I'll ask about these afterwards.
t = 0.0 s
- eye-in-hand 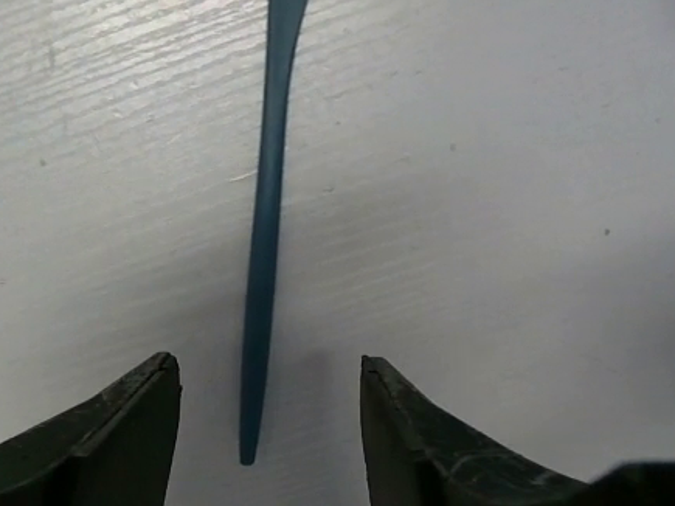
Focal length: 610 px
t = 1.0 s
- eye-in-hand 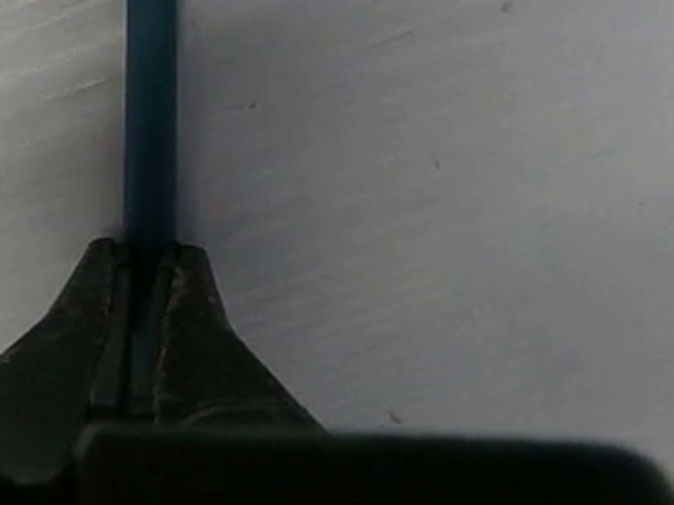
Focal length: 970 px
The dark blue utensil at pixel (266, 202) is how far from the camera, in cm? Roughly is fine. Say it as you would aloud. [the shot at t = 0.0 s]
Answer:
eighteen centimetres
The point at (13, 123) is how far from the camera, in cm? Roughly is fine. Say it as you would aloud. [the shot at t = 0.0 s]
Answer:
sixteen centimetres
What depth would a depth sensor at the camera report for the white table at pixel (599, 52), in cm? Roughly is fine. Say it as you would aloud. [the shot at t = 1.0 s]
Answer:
fourteen centimetres
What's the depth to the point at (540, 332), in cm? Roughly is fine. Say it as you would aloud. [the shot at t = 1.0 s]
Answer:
seventeen centimetres
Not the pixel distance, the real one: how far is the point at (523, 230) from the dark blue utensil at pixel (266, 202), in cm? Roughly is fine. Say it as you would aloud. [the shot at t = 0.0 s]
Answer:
eight centimetres
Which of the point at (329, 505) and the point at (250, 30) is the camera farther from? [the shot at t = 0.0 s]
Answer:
the point at (329, 505)
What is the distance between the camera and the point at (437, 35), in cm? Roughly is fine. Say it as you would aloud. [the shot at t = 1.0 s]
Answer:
fourteen centimetres
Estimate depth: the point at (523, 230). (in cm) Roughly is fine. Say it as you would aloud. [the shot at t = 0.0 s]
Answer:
nineteen centimetres
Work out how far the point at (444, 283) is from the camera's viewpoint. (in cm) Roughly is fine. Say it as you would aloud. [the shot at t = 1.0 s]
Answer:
sixteen centimetres
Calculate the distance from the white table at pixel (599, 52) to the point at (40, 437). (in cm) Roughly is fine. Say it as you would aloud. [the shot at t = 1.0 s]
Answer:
ten centimetres
